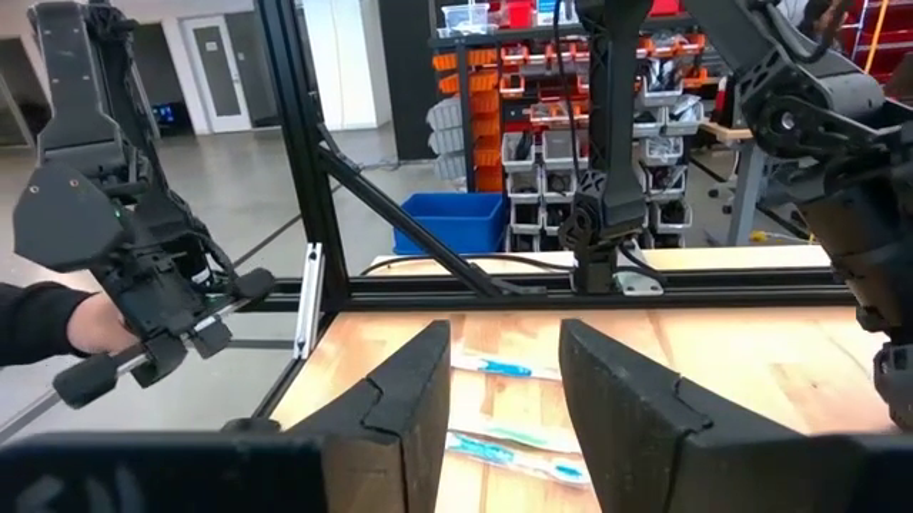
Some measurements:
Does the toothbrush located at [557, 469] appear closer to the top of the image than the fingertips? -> no
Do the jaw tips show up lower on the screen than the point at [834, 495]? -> no
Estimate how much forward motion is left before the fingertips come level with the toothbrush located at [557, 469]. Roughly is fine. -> 0.20 metres
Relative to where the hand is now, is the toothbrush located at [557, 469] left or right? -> right
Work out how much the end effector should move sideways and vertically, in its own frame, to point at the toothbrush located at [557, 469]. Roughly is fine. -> right: 0.07 metres / down: 0.25 metres
